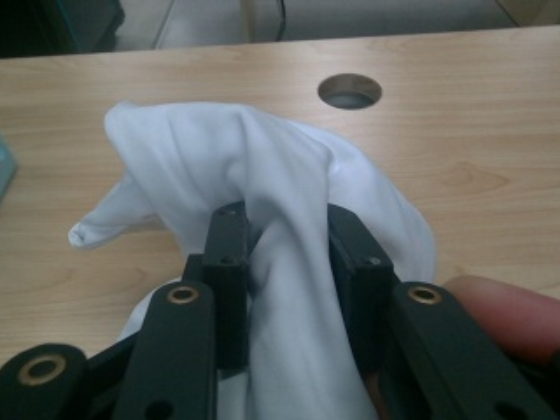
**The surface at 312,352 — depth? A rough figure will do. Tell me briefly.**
Looks like 3 inches.

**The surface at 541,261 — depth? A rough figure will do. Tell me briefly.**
Looks like 8 inches.

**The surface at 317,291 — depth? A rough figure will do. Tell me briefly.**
Looks like 3 inches.

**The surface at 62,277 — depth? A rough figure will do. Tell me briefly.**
Looks like 8 inches.

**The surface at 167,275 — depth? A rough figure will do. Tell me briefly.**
Looks like 8 inches.

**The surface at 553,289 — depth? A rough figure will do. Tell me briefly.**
Looks like 8 inches.

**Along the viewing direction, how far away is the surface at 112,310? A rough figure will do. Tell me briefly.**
Around 8 inches.

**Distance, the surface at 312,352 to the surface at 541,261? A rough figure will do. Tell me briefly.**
7 inches or so.

